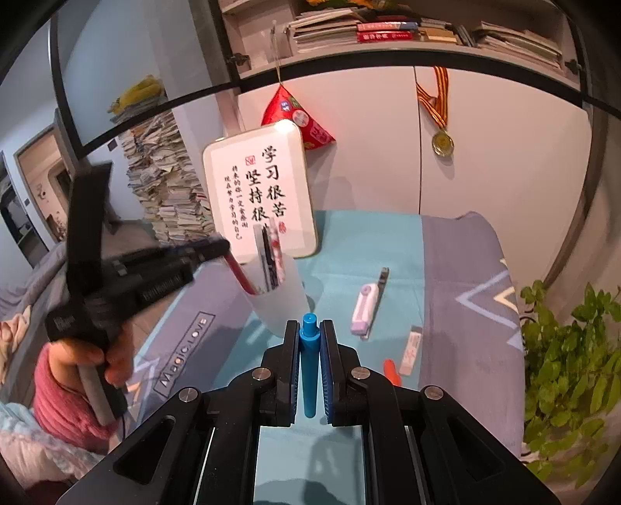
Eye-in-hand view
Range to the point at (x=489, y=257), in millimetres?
329
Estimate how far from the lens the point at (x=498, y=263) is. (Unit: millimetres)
315
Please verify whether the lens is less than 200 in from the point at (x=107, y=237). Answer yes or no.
Yes.
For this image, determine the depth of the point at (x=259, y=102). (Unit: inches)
22.6
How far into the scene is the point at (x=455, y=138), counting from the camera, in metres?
0.447
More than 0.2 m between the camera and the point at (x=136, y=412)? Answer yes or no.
Yes.
